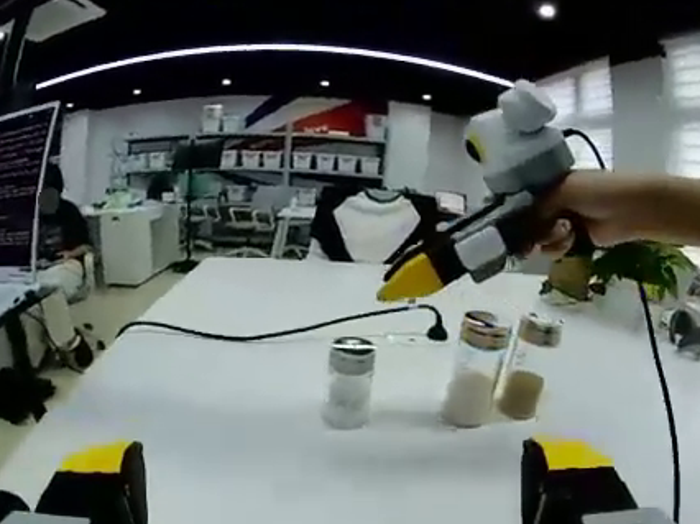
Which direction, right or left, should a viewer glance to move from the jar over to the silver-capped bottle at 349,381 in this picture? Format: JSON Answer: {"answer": "left"}
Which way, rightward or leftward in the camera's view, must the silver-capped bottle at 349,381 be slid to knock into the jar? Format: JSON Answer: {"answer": "rightward"}
